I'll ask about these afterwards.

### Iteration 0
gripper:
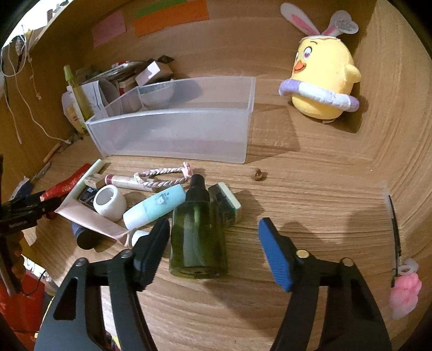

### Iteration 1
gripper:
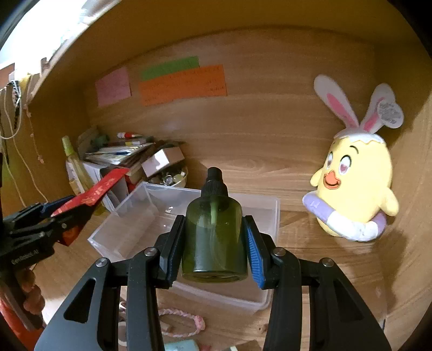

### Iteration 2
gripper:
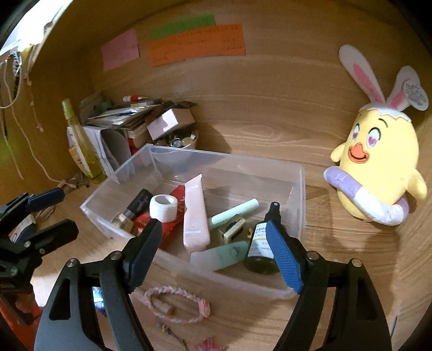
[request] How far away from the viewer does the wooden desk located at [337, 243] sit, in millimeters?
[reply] 174 mm or so.
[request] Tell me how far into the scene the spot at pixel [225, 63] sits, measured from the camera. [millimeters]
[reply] The spot at pixel [225, 63] sits about 252 mm away.
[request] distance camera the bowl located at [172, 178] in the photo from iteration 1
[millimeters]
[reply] The bowl located at [172, 178] in the photo from iteration 1 sits about 353 mm away.
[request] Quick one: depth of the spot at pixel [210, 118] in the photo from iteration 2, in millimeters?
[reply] 336 mm from the camera.
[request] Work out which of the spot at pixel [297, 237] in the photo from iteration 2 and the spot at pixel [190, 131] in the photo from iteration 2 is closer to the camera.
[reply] Pretty sure it's the spot at pixel [297, 237] in the photo from iteration 2.
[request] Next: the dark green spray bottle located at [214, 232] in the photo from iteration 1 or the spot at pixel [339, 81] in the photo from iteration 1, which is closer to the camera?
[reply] That would be the dark green spray bottle located at [214, 232] in the photo from iteration 1.
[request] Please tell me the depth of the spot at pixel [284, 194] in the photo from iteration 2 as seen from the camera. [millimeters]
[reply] About 234 mm from the camera.
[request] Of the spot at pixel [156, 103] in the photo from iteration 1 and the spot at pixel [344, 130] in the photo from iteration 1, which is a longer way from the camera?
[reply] It would be the spot at pixel [156, 103] in the photo from iteration 1.
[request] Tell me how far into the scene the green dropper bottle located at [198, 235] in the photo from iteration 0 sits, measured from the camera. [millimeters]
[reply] Around 108 mm.
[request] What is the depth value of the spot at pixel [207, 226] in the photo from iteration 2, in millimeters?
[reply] Somewhere near 206 mm.
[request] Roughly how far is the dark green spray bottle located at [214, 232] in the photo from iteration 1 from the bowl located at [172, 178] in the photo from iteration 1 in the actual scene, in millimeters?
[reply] About 276 mm apart.
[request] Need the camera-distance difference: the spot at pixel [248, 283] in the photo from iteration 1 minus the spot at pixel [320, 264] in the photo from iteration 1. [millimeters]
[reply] Something like 136 mm.
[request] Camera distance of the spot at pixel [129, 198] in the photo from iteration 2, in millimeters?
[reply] 252 mm from the camera.
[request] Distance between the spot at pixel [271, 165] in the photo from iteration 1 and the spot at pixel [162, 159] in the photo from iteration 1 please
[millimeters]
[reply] The distance is about 232 mm.
